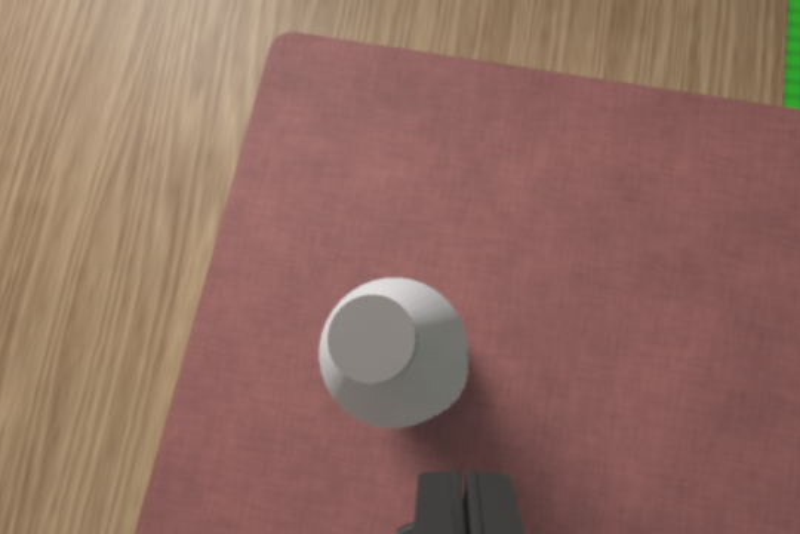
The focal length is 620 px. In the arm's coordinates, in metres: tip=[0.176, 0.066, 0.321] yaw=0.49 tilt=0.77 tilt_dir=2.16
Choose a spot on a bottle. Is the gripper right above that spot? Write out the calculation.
Bottle: at (388, 347)
Spot straight below the gripper: (467, 421)
Error right in the picture ≈ -0.025 m
Error up in the picture ≈ 0.032 m
Picture right, in the arm's axes = (cos(yaw), sin(yaw)) = (cos(0.49), sin(0.49)) = (0.882, 0.471)
Picture up, in the arm's axes = (-sin(yaw), cos(yaw)) = (-0.471, 0.882)
Move = error right × picture right + error up × picture up = -0.025 × (0.882, 0.471) + 0.032 × (-0.471, 0.882) = (-0.037, 0.016) m
Goal = tip + move = (0.176, 0.066) + (-0.037, 0.016) = (0.139, 0.082) m
Length of the move = √((-0.037)² + 0.016²) = 0.040 m
Lined up (within 0.02 m)? 0.040 ≥ 0.02, so no
